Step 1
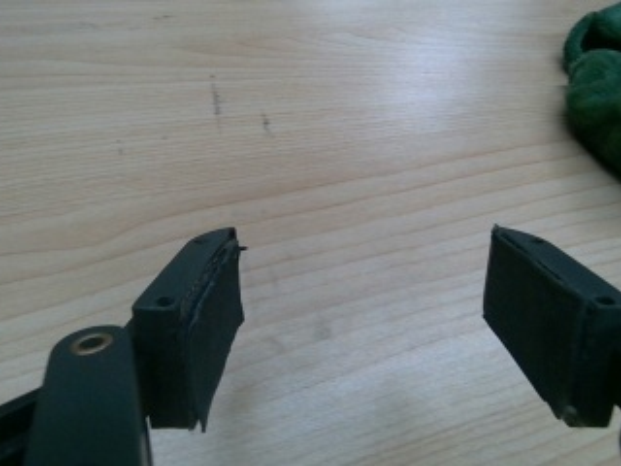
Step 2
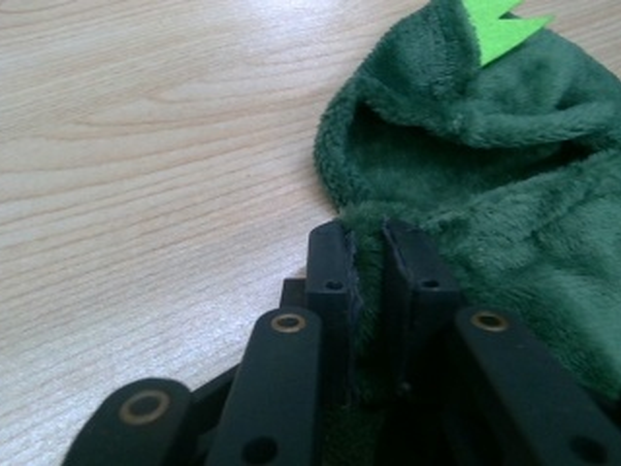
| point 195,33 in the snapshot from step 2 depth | 14.1 centimeters |
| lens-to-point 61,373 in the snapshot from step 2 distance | 9.7 centimeters |
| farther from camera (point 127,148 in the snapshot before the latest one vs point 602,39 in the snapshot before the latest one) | point 602,39 in the snapshot before the latest one |
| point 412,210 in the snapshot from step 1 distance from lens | 17.3 centimeters |
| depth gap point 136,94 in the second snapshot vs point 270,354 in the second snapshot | 6.5 centimeters |
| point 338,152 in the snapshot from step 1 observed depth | 18.7 centimeters |
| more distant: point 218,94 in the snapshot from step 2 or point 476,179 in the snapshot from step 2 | point 218,94 in the snapshot from step 2 |
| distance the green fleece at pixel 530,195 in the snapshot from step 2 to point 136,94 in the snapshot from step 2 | 11.4 centimeters |
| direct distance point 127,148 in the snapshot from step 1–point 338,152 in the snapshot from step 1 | 9.0 centimeters |
